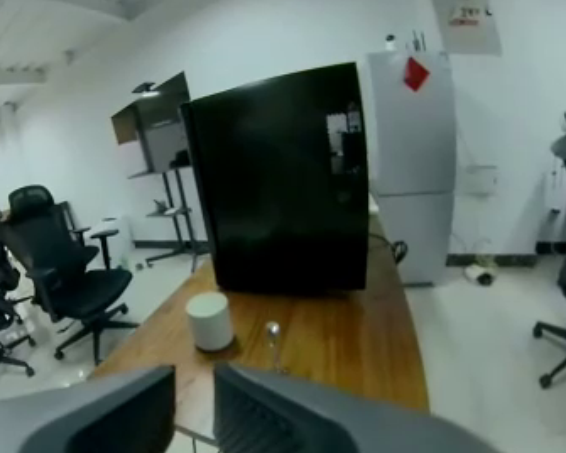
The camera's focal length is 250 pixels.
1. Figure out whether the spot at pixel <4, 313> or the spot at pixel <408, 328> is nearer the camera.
The spot at pixel <408, 328>
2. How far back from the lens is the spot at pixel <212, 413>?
About 325 millimetres
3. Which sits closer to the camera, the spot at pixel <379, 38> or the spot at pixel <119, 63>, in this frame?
The spot at pixel <379, 38>
